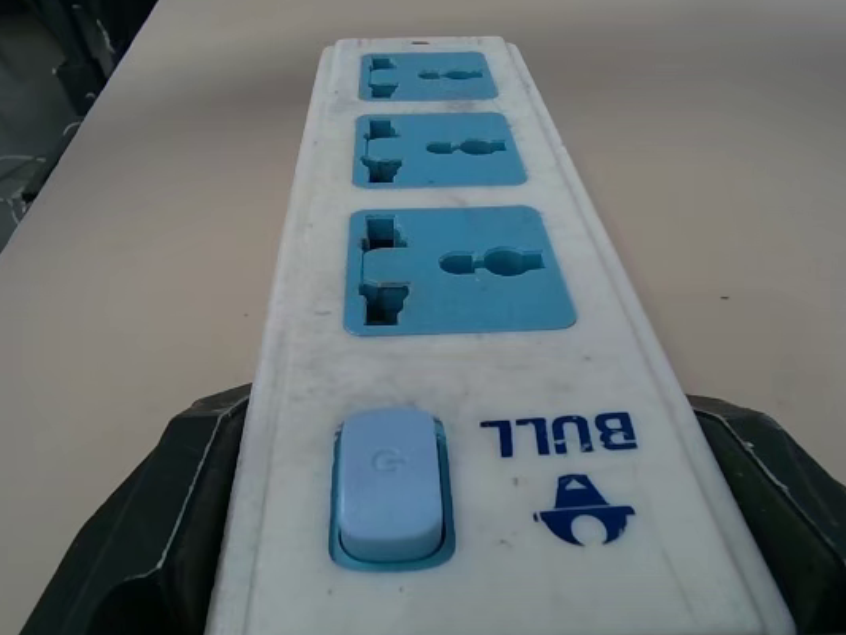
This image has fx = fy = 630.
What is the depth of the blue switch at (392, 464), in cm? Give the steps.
True size: about 1.7 cm
Edge pixels: (392, 408), (392, 570)
Size in the image = 570 - 408 = 162 px
Depth = focal length * true size / size in the image = 630 * 1.7 / 162 = 6.6 cm
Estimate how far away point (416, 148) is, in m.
0.123
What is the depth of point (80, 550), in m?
0.062
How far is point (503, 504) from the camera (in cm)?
6.6
